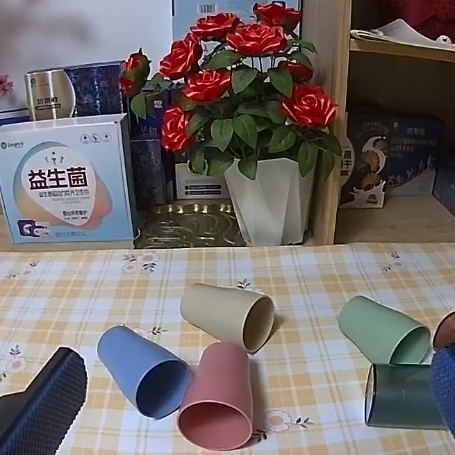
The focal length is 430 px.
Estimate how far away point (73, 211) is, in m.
0.768
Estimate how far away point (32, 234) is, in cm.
78.1
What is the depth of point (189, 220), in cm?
88.0
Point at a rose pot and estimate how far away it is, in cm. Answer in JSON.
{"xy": [271, 204], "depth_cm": 71.6}
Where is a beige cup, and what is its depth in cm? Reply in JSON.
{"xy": [237, 317], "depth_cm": 47.9}
